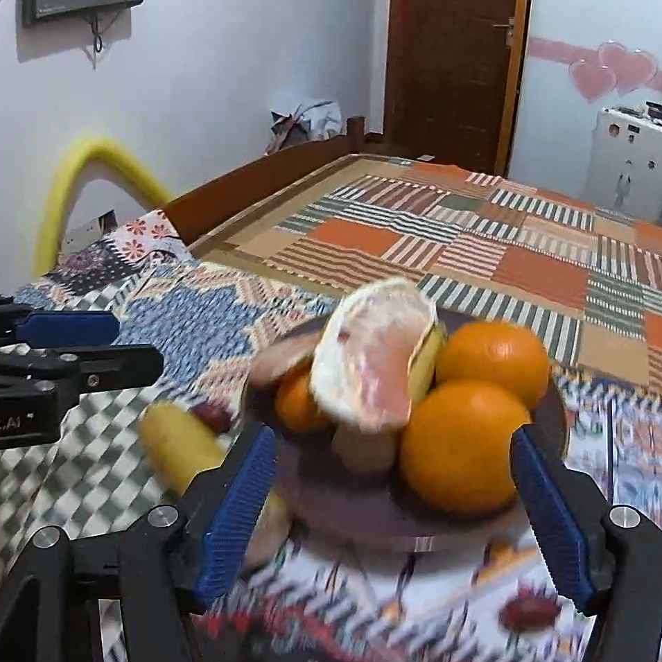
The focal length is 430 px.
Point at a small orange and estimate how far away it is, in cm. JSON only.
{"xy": [296, 401], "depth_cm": 22.4}
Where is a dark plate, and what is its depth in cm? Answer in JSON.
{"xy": [417, 529], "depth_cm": 18.5}
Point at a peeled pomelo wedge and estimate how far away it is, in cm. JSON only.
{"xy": [372, 356], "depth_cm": 21.7}
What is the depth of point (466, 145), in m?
2.527
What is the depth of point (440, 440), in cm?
18.4
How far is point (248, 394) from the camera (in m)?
0.242
